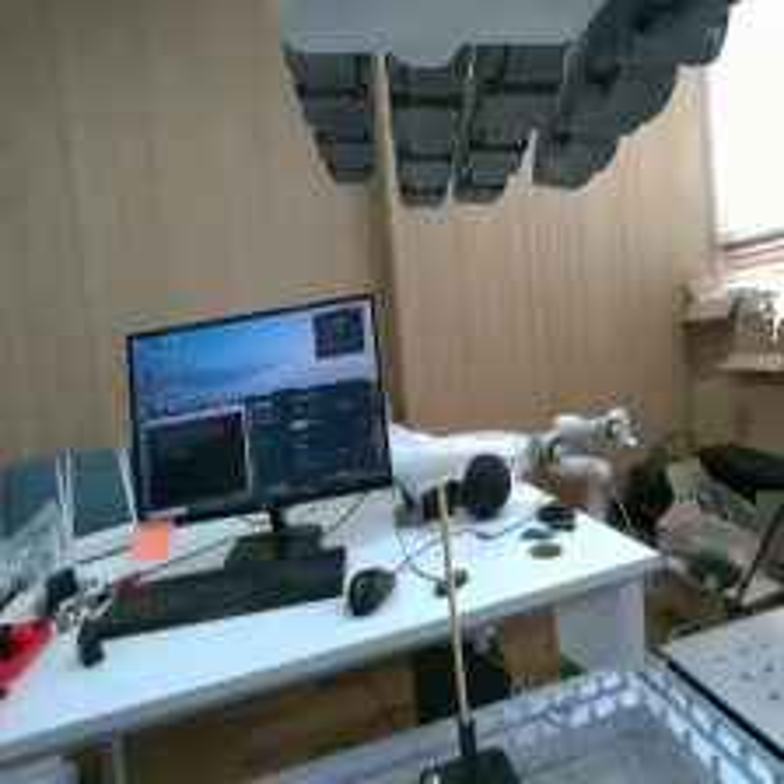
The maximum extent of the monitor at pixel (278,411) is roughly 53.4 centimetres.
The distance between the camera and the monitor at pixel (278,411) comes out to 104.0 centimetres.
